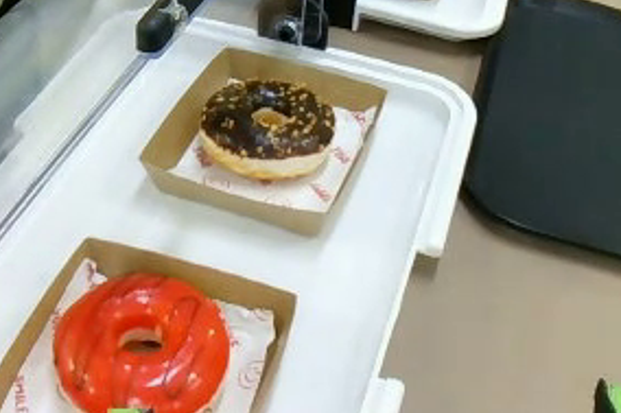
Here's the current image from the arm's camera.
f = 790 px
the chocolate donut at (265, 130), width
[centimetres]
9.4cm.
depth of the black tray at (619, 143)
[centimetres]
66.1cm.
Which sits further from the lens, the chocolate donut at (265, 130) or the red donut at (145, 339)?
The chocolate donut.
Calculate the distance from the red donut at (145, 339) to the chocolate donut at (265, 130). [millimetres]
192mm.
